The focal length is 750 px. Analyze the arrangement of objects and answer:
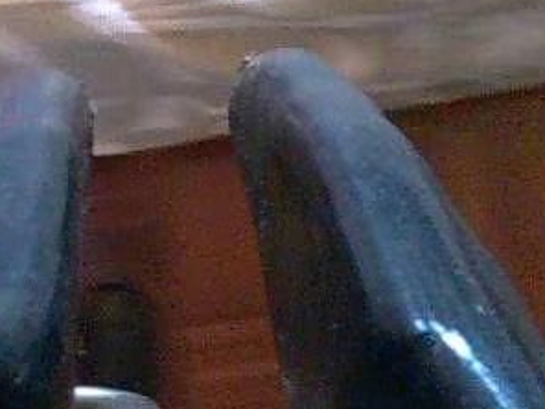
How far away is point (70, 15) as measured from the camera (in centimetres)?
28.7

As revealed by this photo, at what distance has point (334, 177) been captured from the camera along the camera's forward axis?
6.9cm

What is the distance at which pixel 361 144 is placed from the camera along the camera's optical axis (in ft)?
0.236

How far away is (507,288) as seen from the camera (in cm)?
6.7

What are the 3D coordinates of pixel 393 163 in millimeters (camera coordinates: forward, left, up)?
(71, -11, 4)

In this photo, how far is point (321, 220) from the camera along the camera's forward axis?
0.069 meters

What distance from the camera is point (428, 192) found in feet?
0.228

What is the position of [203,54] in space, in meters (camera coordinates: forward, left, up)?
(0.322, 0.031, 0.066)

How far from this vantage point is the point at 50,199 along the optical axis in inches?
2.48

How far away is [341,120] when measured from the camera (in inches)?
2.96

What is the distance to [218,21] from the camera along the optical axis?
311 mm

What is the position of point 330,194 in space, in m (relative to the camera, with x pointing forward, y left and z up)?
(0.069, -0.005, 0.001)

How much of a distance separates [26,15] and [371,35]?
163mm
